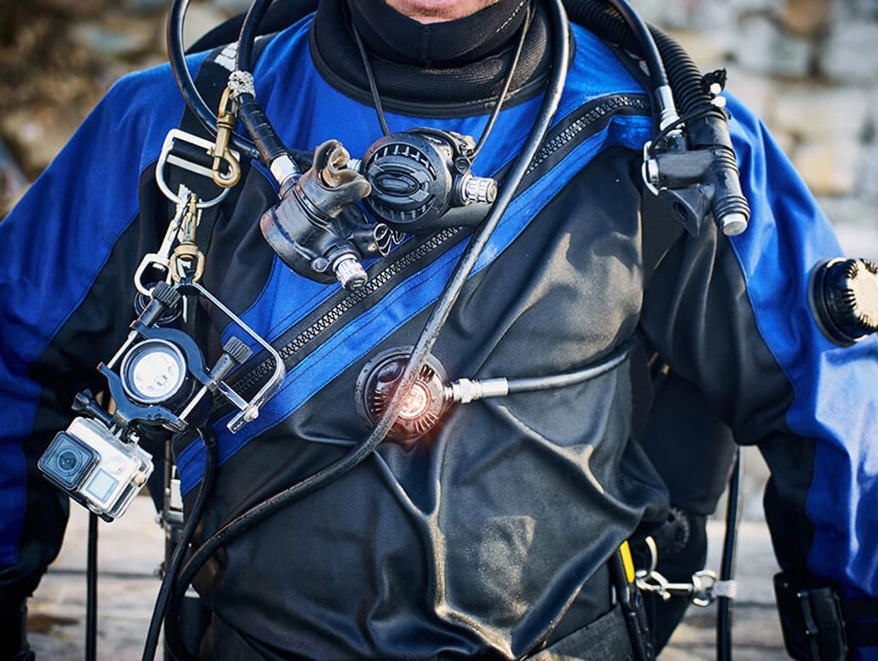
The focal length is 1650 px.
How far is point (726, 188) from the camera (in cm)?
108.0
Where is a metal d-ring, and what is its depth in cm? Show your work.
Location: (186, 165)
Endpoints: (168, 132), (208, 208)
Size in the image = √((208 - 168)² + (208 - 132)²) = 86 px
True size ≈ 5.9 cm
Depth = focal length × true size / size in the image = 1650 × 5.9 / 86 = 113.2 cm
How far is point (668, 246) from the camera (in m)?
1.166
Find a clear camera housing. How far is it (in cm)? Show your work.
Location: (96, 467)
Endpoints: (51, 443), (139, 489)
Size in the image = √((139 - 51)² + (489 - 443)²) = 99 px
True size ≈ 6.6 cm
Depth = focal length × true size / size in the image = 1650 × 6.6 / 99 = 110.0 cm
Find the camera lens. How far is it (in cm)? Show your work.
Location: (68, 459)
Endpoints: (44, 472), (91, 447)
Size in the image = √((91 - 44)² + (472 - 447)²) = 53 px
True size ≈ 3.4 cm
Depth = focal length × true size / size in the image = 1650 × 3.4 / 53 = 105.8 cm
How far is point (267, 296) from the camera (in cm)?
111.8
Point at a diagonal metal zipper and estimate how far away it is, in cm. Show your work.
Location: (434, 242)
Endpoints: (213, 410), (631, 94)
Size in the image = √((631 - 213)² + (410 - 94)²) = 524 px
True size ≈ 35.5 cm
Depth = focal length × true size / size in the image = 1650 × 35.5 / 524 = 111.8 cm
